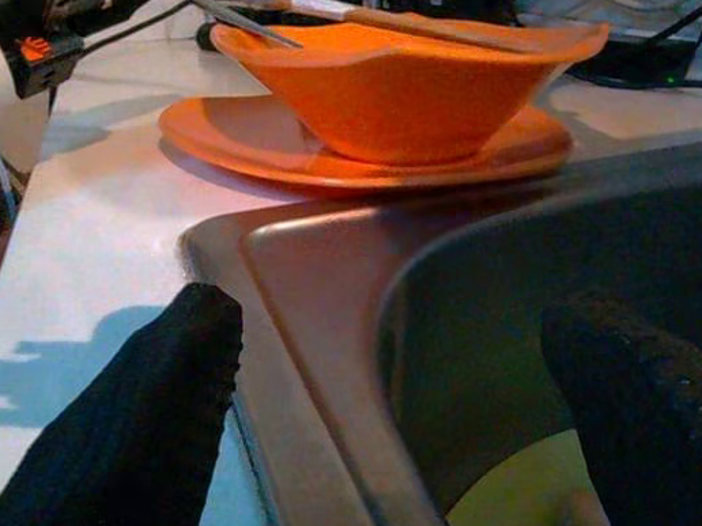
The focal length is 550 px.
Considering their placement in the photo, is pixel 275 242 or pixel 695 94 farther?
pixel 695 94

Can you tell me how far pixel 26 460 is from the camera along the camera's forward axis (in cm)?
6.4

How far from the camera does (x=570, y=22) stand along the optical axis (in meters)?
0.607

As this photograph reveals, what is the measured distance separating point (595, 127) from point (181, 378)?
0.372 m

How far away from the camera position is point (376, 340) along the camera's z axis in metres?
0.178

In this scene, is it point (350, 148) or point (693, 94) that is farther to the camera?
point (693, 94)

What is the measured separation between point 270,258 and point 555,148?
0.163 meters

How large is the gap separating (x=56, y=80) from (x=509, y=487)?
31.5cm

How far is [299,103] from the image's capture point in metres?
0.257

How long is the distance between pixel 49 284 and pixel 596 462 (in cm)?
19.2

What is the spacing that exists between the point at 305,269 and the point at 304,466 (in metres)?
0.094

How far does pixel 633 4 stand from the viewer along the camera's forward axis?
1.704 ft

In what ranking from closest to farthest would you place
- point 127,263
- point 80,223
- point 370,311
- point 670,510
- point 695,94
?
point 670,510, point 370,311, point 127,263, point 80,223, point 695,94

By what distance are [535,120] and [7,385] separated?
287 millimetres

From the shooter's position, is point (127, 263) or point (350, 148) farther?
point (350, 148)

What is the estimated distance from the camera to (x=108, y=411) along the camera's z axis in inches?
2.64

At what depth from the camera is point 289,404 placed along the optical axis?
14.1 centimetres

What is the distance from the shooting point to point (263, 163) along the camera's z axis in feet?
0.910

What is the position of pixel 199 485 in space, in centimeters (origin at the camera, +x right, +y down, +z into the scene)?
(-2.1, 3.2, 7.7)

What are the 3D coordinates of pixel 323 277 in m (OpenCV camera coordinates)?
(-0.010, 0.005, 0.201)

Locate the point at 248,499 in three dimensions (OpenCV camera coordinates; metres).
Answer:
(-0.022, 0.051, 0.118)

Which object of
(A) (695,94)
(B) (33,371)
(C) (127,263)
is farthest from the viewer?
(A) (695,94)

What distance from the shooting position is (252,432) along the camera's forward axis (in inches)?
5.20
